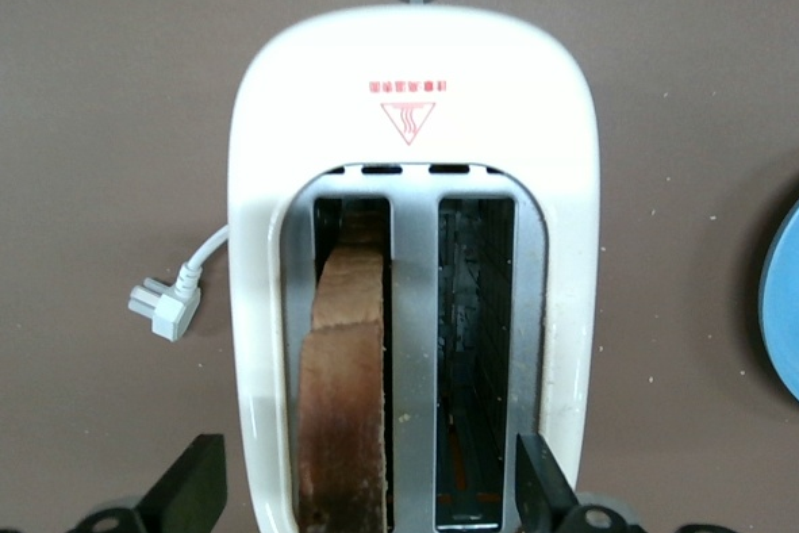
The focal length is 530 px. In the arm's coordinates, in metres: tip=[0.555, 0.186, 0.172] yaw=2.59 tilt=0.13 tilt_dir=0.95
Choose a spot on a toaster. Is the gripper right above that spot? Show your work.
Toaster: pixel (414, 95)
Going straight down, the gripper lands at: (377, 403)
Error right in the picture ≈ 0.015 m
Error up in the picture ≈ 0.108 m
Picture right, in the arm's axes = (cos(yaw), sin(yaw)) = (cos(2.59), sin(2.59)) = (-0.852, 0.524)
Picture up, in the arm's axes = (-sin(yaw), cos(yaw)) = (-0.524, -0.852)
Move = error right · picture right + error up · picture up = 0.015 · (-0.852, 0.524) + 0.108 · (-0.524, -0.852) = (-0.069, -0.084) m
New position = tip + move = (0.555, 0.186) + (-0.069, -0.084) = (0.486, 0.102) m
Length of the move = √((-0.069)² + (-0.084)²) = 0.109 m
Lined up (within 0.02 m)? 0.109 ≥ 0.02, so no
